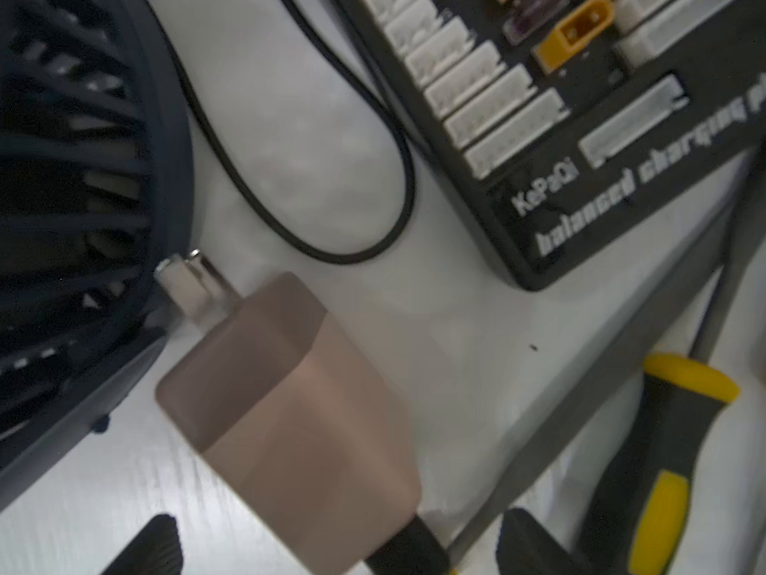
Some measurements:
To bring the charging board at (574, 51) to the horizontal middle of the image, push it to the left.
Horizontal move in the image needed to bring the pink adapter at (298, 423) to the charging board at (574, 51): right.
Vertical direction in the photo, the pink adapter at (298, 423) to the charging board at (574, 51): up.
